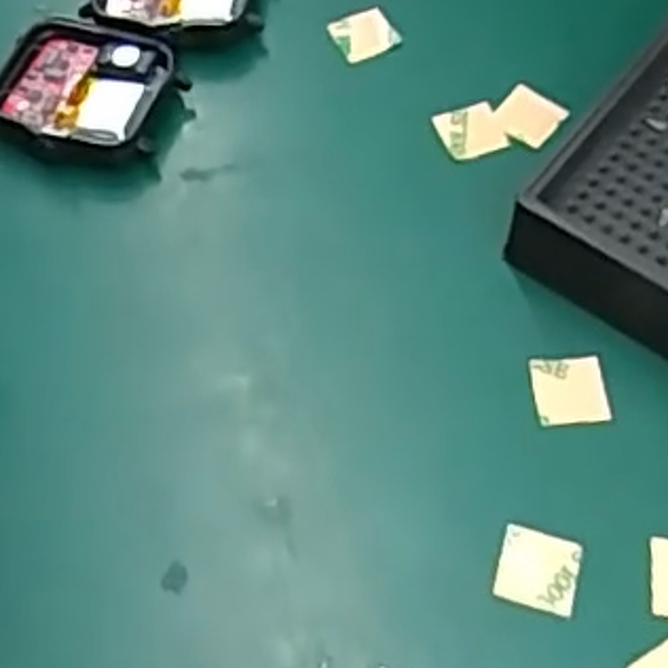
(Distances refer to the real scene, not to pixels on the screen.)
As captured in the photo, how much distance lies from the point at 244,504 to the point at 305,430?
0.071ft

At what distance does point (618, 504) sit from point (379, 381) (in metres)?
0.057

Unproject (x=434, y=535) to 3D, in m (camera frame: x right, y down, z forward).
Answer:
(0.020, 0.041, 0.262)

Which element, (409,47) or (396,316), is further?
(409,47)

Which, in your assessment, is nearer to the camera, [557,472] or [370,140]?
[557,472]

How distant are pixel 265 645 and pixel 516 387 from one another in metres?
0.079

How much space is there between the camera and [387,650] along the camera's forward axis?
249 millimetres

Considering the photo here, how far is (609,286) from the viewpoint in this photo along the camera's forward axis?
0.276 meters

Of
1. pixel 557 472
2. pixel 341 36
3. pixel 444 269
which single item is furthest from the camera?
pixel 341 36

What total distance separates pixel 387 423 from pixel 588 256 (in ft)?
0.186

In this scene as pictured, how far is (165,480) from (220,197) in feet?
0.250

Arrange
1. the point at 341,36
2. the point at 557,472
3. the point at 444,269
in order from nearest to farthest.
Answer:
the point at 557,472 → the point at 444,269 → the point at 341,36

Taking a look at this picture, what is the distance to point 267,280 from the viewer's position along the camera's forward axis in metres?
0.294

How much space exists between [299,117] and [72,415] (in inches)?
3.91

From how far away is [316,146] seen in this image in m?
0.314

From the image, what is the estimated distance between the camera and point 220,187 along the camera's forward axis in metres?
0.308

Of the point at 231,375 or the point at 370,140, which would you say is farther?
the point at 370,140

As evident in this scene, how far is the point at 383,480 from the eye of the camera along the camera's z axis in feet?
0.884

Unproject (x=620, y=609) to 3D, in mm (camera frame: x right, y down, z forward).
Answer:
(56, 54, 254)

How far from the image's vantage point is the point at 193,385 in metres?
0.280

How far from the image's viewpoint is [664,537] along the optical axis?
0.260 meters

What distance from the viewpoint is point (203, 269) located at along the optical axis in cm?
29.7

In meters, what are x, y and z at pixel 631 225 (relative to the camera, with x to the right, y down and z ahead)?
(0.067, -0.025, 0.284)
